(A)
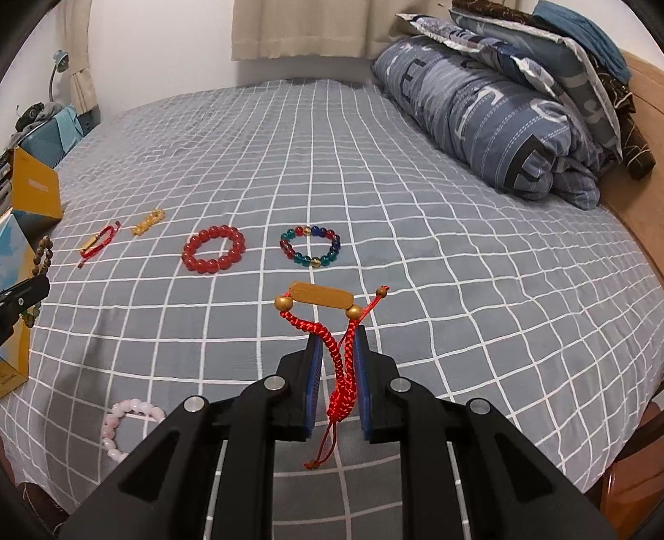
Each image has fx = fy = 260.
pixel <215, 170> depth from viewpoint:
17.0in
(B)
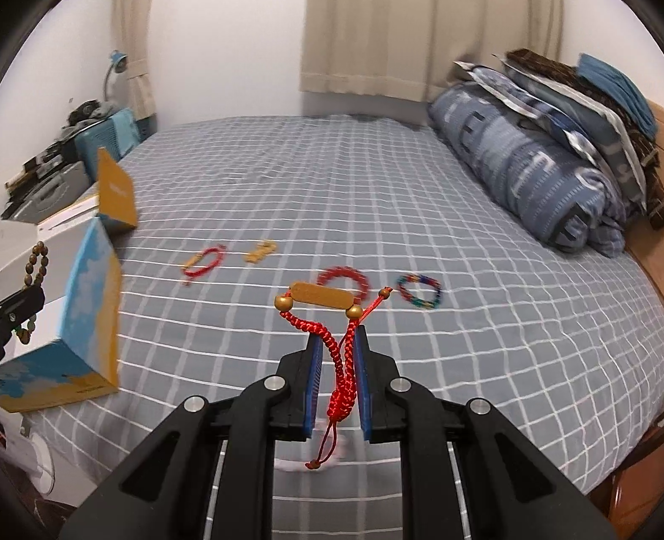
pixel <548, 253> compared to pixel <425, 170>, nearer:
pixel <548, 253>
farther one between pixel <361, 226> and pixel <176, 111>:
pixel <176, 111>
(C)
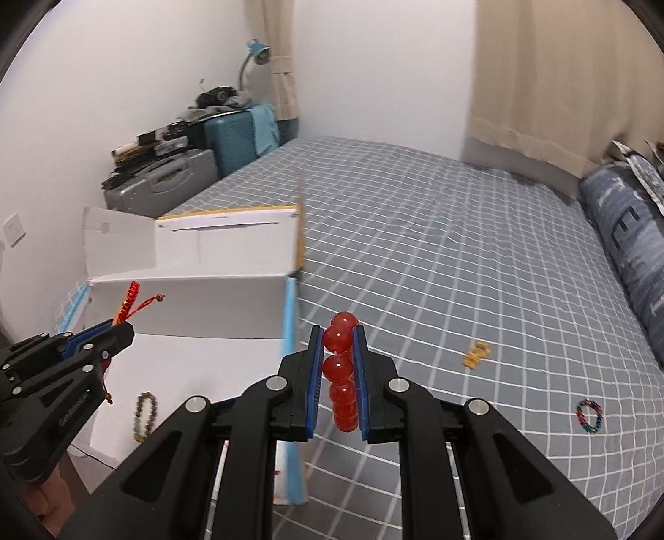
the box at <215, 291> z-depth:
11.6in
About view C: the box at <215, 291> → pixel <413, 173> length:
33.1in
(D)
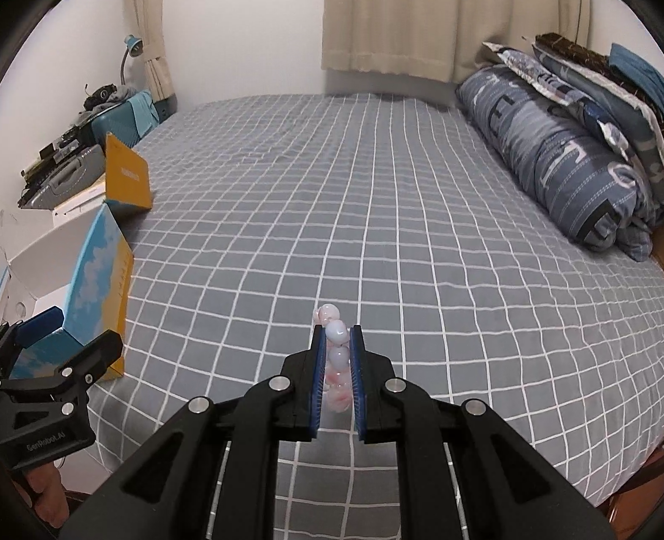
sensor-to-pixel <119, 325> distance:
10.3in
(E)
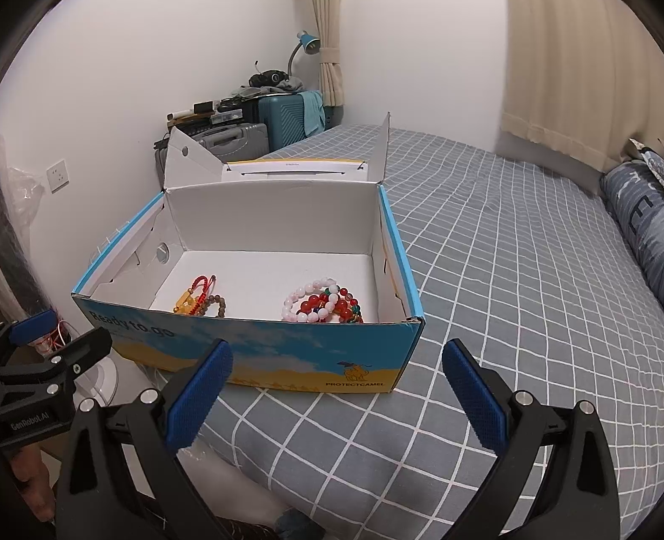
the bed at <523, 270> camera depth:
15.1in
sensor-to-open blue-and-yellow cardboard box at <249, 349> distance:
7.4in
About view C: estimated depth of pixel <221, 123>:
34.0in
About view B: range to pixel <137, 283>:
13.2in
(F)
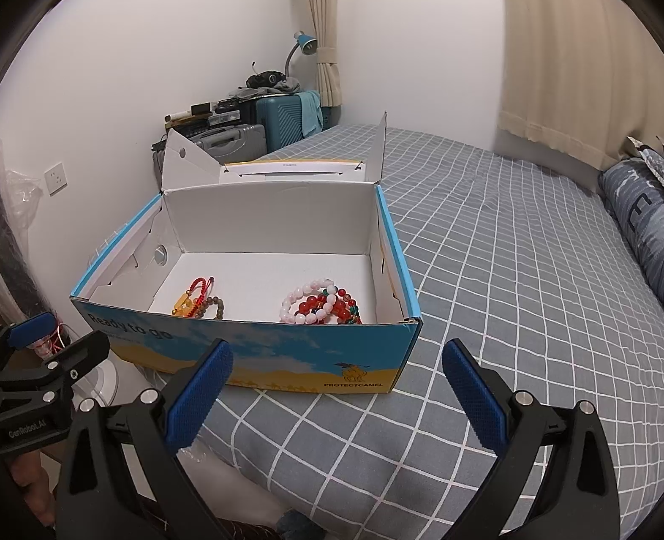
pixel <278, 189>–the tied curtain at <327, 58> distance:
46.3in
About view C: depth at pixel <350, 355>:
4.4in
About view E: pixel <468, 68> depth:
31.4in
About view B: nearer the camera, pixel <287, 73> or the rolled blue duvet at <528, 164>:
the rolled blue duvet at <528, 164>
